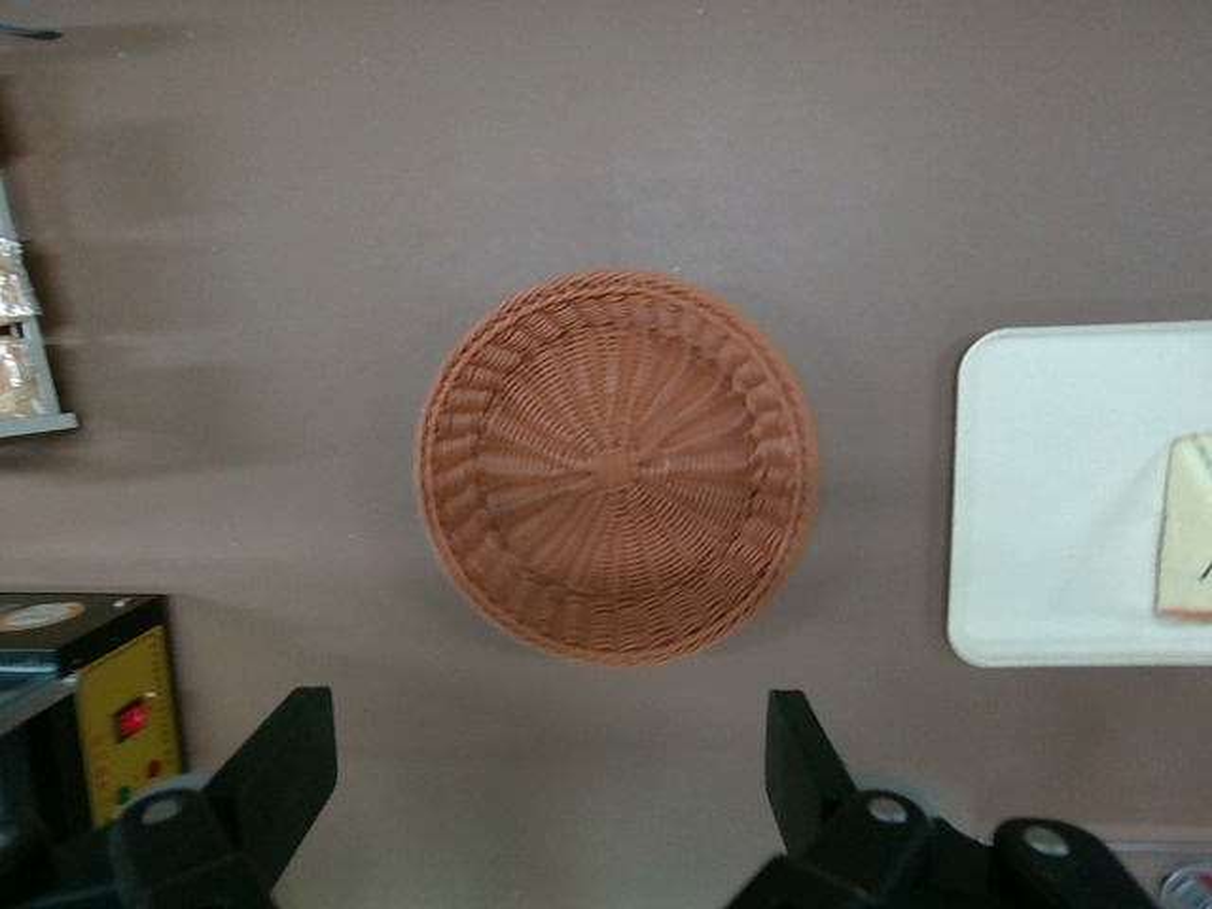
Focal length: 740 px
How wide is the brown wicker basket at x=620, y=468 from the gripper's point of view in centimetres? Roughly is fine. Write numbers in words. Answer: Twenty-nine centimetres.
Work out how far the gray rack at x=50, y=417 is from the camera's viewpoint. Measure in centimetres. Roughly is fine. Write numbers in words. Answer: Fifty-eight centimetres.
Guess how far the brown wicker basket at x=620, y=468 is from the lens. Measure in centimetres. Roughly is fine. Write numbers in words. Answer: Fifty-eight centimetres.
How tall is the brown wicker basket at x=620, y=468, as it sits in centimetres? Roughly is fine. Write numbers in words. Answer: Six centimetres.
